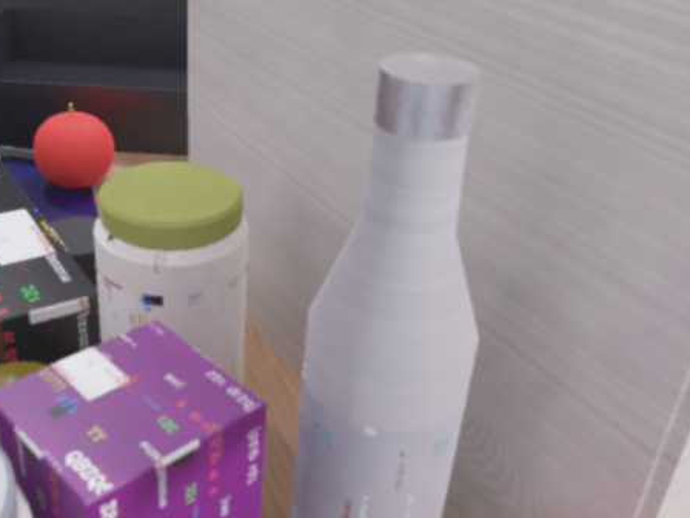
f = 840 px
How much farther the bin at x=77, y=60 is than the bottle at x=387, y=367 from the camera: 649mm.
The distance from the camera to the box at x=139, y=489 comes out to 254mm.
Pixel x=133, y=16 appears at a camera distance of 900mm.
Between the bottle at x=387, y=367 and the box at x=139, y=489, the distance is 87mm.
